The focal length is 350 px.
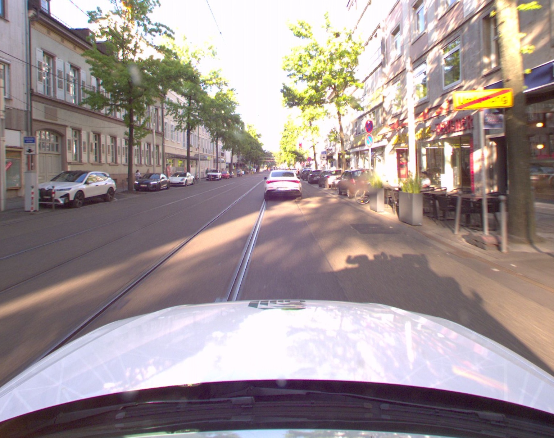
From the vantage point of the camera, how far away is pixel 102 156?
28.4 metres

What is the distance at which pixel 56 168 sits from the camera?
76.0 ft

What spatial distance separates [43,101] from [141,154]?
51.8ft

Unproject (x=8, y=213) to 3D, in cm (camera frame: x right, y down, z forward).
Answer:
(-1005, -21, 1301)

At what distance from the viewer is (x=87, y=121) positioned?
25.9 metres

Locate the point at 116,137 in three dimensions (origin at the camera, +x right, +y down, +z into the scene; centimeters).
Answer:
(-1458, -728, 3078)

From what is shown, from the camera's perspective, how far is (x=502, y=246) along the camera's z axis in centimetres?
617

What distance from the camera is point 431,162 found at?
2536 centimetres

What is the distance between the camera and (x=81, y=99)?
24874mm

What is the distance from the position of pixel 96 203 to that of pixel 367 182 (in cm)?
1262

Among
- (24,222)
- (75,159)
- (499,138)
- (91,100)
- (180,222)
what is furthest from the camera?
(75,159)

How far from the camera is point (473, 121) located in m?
14.7

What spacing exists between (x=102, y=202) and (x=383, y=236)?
45.6ft

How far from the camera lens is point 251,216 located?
37.0 ft

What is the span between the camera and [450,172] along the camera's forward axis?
20.9 meters

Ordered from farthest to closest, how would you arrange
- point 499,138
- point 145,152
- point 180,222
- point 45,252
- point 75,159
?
point 145,152 > point 75,159 > point 499,138 > point 180,222 > point 45,252

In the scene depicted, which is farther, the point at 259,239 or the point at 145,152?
the point at 145,152

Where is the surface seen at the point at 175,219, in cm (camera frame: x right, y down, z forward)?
(-317, -2, 1093)

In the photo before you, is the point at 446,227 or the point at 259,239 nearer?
the point at 259,239

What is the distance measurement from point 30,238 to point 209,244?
14.5ft

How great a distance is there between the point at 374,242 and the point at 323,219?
3.26 meters

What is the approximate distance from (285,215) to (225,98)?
34.1 meters

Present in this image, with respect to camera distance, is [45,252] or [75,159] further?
[75,159]
